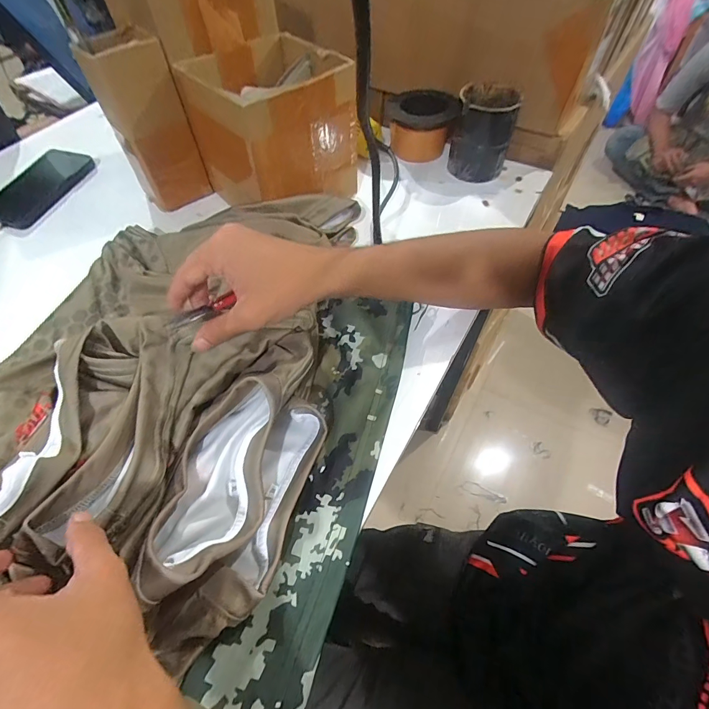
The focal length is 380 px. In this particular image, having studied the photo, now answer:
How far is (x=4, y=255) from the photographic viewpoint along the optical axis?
0.517m

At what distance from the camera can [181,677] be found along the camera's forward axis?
0.230 meters

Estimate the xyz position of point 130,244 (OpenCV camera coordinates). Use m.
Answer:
(-0.266, -0.127, 0.468)

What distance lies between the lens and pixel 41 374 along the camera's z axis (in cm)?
37.2

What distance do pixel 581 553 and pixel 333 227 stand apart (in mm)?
480

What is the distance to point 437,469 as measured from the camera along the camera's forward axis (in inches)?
45.25

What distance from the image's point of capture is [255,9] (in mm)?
522

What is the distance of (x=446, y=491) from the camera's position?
1106 mm

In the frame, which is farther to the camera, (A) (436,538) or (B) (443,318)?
(A) (436,538)

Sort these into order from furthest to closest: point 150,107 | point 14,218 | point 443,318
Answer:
1. point 14,218
2. point 150,107
3. point 443,318

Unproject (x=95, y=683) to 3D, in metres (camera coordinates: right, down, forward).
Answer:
(-0.121, 0.155, 0.165)

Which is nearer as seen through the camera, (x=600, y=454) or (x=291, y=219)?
(x=291, y=219)

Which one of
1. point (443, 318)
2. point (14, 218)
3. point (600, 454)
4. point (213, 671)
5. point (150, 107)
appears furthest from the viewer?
point (600, 454)

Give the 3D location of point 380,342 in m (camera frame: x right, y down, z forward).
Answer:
(0.028, -0.010, 0.398)

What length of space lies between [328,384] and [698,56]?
2.384 meters

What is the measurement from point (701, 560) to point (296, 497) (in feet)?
0.839

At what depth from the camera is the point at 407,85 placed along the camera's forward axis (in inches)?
40.67

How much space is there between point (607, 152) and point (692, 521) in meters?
2.344

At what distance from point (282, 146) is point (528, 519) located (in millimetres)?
552

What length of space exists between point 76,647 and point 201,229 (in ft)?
1.331

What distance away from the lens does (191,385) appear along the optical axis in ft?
1.143

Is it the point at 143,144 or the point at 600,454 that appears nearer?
the point at 143,144

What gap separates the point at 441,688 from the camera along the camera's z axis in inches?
14.74
